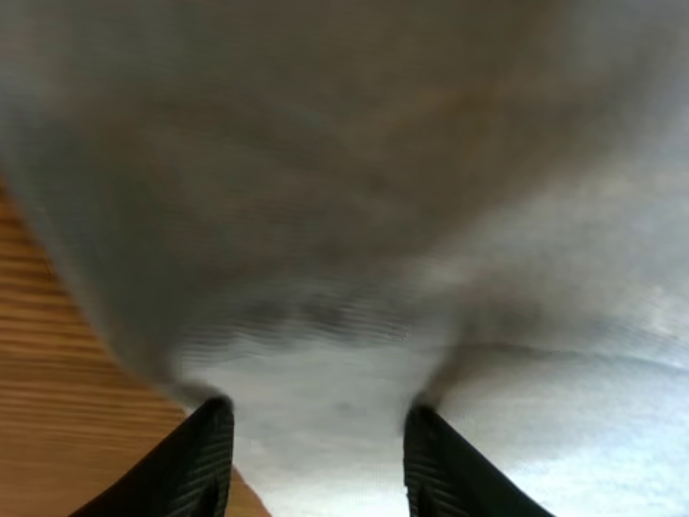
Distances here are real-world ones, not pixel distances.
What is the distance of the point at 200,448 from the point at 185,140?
47 millimetres

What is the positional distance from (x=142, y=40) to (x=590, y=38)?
0.05m

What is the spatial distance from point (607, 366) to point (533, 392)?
1.4 centimetres

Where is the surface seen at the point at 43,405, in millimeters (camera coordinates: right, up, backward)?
(-70, -34, -104)

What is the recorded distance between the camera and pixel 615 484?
11.0 centimetres

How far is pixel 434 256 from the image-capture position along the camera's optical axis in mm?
69

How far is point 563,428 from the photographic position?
0.10 meters

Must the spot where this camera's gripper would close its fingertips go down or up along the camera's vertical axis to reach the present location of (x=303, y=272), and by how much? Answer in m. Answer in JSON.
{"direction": "up", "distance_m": 0.032}

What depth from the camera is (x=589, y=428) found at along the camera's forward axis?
3.76 inches

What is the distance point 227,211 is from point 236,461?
0.250 feet

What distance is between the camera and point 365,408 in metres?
0.10

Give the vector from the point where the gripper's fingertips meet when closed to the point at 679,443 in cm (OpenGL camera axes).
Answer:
(7.3, -0.3, -0.2)

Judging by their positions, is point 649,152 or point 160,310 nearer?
point 649,152

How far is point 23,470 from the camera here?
0.423 ft

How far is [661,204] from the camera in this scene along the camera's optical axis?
0.200 feet

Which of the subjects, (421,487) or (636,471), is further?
(636,471)

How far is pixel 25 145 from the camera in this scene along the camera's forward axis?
6.0 centimetres

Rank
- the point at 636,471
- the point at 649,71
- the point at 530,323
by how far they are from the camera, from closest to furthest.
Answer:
the point at 649,71
the point at 530,323
the point at 636,471

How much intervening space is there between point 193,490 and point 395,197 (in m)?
0.05

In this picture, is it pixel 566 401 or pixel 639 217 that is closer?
pixel 639 217

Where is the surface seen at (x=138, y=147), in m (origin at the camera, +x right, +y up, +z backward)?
(-0.027, 0.015, -0.059)

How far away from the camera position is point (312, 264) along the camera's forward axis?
0.07 meters

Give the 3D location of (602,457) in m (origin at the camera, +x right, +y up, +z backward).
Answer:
(0.056, -0.043, -0.103)

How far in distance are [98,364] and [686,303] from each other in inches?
4.11

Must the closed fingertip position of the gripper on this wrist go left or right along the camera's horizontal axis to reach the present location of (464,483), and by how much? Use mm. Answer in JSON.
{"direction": "right", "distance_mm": 22}

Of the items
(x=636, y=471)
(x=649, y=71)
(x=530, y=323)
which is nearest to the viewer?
(x=649, y=71)

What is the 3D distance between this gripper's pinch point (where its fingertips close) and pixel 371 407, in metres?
0.01
